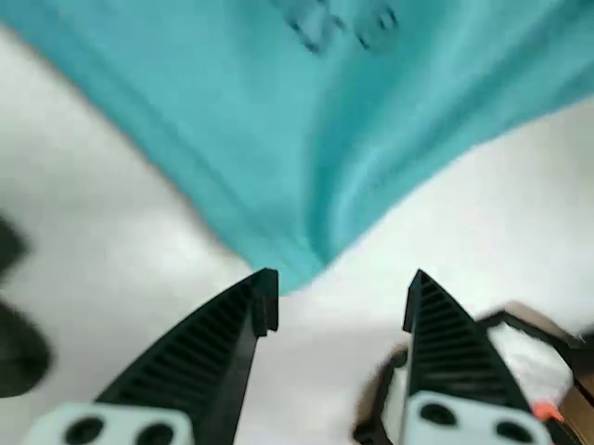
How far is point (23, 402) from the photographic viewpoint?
0.672 feet

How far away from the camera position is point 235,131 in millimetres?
143

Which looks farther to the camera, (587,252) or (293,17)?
(587,252)

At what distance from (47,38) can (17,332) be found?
0.122m

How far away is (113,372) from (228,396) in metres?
0.137

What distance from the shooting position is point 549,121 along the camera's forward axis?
0.163m

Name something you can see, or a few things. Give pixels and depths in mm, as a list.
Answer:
- table [111, 241]: 161 mm
- teal shirt [371, 120]: 150 mm

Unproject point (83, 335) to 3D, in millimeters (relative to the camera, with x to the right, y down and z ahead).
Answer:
(-94, 50, 186)

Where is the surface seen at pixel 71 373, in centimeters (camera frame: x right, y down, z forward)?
(-10.6, 7.1, 19.8)

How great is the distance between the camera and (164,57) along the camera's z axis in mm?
125

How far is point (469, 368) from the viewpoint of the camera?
8.7 cm

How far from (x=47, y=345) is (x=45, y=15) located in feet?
0.454

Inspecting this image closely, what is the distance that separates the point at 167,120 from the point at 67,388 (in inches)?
5.87

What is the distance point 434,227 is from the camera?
185 millimetres

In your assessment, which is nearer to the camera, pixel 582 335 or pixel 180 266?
pixel 180 266

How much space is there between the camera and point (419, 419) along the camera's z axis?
7.3 centimetres

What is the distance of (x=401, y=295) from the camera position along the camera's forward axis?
0.205 m

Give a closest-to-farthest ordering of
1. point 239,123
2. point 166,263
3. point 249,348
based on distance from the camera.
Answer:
1. point 249,348
2. point 239,123
3. point 166,263
